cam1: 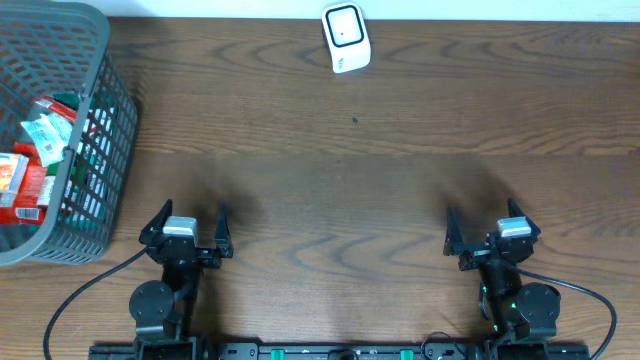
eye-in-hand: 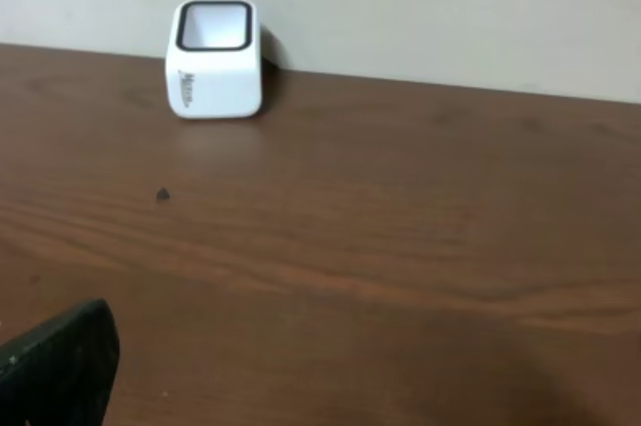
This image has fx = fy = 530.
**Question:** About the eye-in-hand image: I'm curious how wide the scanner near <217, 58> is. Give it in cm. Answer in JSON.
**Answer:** {"answer_cm": 8.8}

